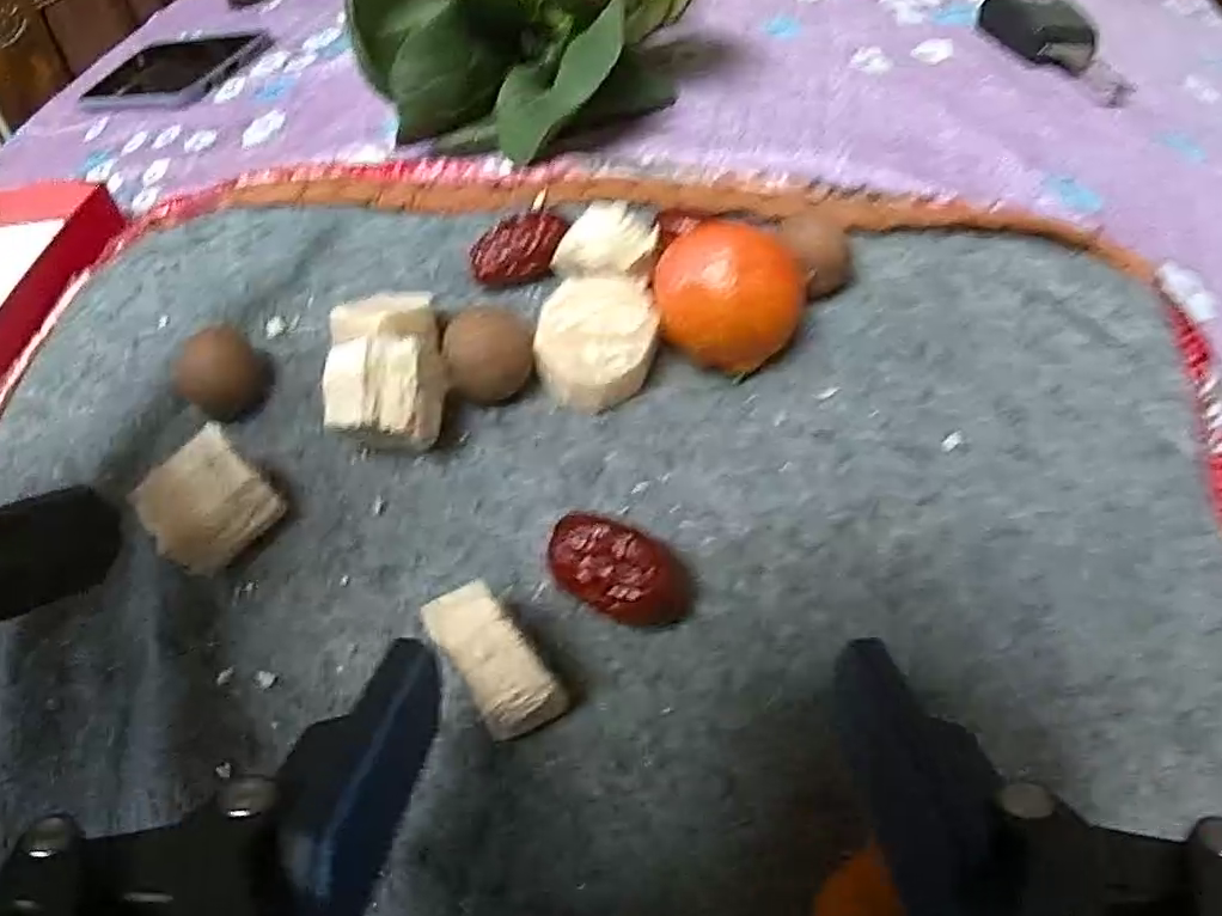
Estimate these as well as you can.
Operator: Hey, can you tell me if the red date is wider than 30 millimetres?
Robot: No
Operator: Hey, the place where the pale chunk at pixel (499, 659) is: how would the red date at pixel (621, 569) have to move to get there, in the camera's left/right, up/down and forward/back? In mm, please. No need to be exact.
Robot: 20 millimetres left, 14 millimetres down, 15 millimetres back
